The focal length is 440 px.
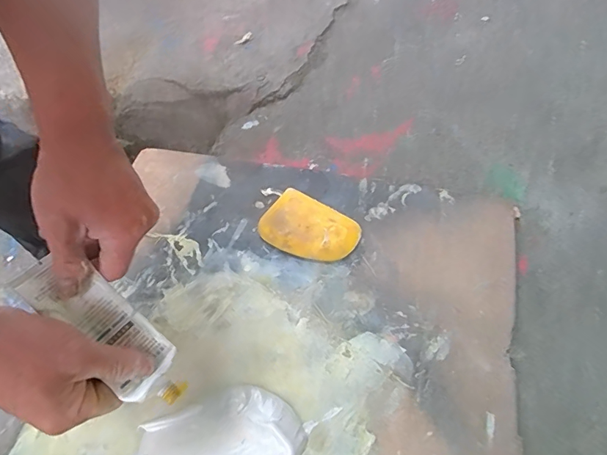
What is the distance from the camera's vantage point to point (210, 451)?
13.58 inches

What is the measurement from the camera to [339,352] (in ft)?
1.27

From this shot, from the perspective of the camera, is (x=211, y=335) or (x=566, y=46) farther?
(x=566, y=46)

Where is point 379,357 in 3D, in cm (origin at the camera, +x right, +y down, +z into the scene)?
(6.6, 11.4, 38.1)

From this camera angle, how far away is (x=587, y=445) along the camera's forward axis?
1.117 ft

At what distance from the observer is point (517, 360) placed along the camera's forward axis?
1.238 feet

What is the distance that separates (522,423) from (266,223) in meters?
0.29

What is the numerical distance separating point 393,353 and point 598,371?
0.17 metres

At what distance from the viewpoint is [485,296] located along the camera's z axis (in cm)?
40.6

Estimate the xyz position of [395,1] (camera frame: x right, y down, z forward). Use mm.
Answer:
(144, -353, 677)

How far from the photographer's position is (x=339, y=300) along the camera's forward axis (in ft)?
1.35

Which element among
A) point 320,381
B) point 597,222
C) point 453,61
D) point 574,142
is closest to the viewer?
point 320,381

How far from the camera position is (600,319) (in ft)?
1.29

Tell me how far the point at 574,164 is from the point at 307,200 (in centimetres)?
30.5

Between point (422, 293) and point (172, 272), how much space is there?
0.25 metres

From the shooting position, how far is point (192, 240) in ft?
1.53

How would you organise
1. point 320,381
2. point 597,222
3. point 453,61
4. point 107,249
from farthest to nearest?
point 453,61 → point 597,222 → point 320,381 → point 107,249

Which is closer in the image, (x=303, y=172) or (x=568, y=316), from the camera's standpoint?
(x=568, y=316)

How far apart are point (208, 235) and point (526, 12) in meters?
0.58

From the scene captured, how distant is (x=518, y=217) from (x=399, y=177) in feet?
0.43

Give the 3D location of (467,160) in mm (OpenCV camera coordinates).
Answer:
(190, -78, 504)

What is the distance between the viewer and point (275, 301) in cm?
41.8

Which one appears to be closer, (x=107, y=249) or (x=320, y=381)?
(x=107, y=249)
